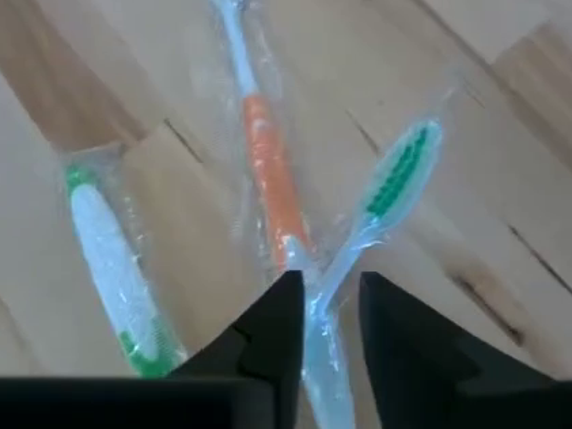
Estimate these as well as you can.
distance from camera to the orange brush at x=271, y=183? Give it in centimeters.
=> Approx. 14.3 centimeters
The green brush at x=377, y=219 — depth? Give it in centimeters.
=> Approx. 13.6 centimeters
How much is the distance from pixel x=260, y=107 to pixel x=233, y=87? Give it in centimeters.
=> Approx. 1.3 centimeters
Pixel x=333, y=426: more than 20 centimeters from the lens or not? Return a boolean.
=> False
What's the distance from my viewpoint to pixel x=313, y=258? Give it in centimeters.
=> Approx. 13.5 centimeters
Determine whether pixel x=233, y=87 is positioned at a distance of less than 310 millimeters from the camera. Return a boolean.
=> True
